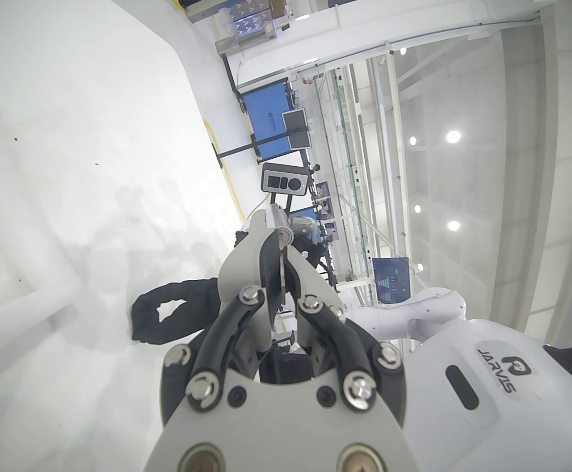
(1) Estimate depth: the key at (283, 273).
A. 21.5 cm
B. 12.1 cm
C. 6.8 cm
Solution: B
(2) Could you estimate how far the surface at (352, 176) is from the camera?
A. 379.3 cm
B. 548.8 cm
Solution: B
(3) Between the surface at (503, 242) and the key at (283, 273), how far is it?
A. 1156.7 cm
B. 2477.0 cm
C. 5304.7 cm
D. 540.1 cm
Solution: D
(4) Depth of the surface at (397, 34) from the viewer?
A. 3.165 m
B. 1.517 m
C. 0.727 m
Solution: A
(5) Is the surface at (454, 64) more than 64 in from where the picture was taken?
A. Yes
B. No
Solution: A
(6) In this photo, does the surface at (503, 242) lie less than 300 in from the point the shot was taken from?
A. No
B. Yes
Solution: B
